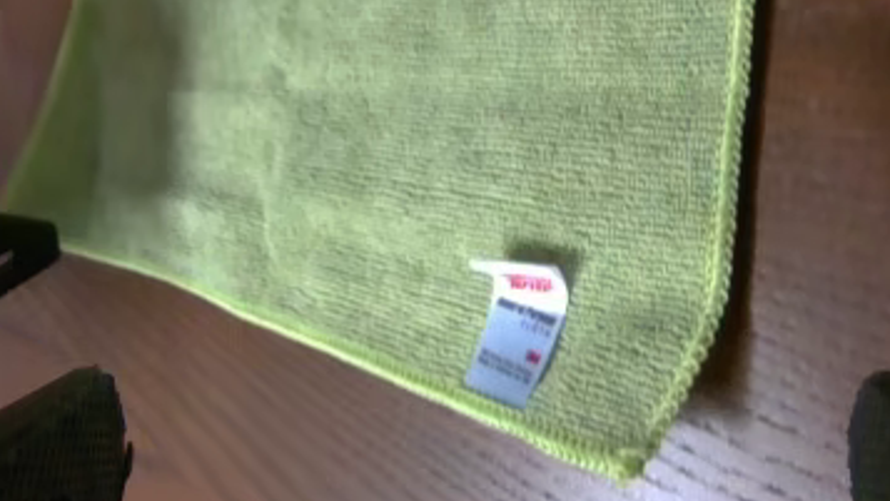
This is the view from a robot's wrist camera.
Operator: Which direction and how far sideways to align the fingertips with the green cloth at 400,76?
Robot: left 2.3 centimeters
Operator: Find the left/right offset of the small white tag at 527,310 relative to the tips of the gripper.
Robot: right 1.1 centimeters
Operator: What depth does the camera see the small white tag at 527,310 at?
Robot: 18.9 centimeters
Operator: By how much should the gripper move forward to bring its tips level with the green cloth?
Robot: 14.0 centimeters
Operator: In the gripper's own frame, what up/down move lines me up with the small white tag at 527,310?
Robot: down 4.4 centimeters
